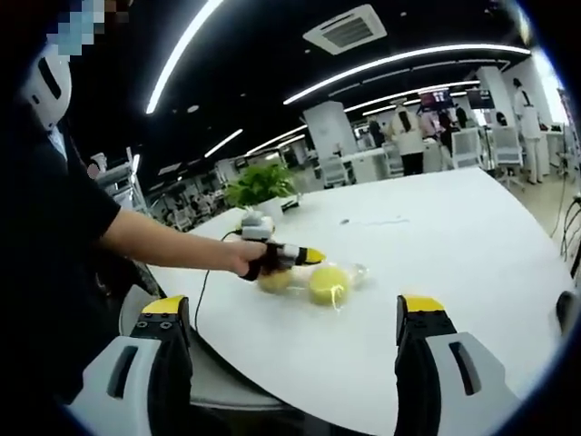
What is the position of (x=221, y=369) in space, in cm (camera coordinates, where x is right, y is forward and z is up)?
(-13.2, 25.7, -29.0)

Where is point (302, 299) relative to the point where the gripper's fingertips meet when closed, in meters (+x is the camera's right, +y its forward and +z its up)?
(0.012, 0.259, -0.126)

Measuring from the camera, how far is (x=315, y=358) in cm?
23.5

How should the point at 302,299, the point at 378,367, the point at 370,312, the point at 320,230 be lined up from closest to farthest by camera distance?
the point at 378,367 < the point at 370,312 < the point at 302,299 < the point at 320,230

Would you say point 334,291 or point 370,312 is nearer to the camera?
point 370,312

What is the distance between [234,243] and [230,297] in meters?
0.217

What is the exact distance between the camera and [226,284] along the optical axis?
1.811 ft

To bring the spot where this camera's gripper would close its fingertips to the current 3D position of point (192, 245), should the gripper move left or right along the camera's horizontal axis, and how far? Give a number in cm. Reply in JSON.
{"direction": "left", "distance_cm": 19.4}

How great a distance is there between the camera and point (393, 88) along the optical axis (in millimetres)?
4536

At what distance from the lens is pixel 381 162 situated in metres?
3.012

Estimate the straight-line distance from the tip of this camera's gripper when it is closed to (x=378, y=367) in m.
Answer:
0.192

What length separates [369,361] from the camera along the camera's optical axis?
0.196 metres

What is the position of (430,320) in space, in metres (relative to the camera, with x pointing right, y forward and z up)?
(0.070, 0.067, -0.053)

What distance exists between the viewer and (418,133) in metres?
2.074

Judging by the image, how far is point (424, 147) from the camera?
2246 millimetres

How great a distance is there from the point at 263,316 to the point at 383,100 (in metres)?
6.621

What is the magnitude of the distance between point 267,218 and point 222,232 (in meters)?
0.882

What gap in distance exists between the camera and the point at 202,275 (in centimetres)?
67.1

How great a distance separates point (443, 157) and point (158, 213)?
264.57 inches

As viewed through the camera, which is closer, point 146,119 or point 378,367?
point 378,367

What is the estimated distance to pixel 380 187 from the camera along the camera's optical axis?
0.964 meters

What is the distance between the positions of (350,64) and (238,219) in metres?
3.914

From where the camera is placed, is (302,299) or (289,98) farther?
(289,98)

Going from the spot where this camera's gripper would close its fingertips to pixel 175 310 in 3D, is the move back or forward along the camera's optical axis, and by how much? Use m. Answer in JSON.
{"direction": "back", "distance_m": 0.044}

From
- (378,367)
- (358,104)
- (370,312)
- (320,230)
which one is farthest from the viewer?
(358,104)

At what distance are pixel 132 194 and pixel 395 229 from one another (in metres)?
2.716

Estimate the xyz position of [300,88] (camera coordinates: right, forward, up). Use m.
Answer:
(0.204, 3.753, 2.941)
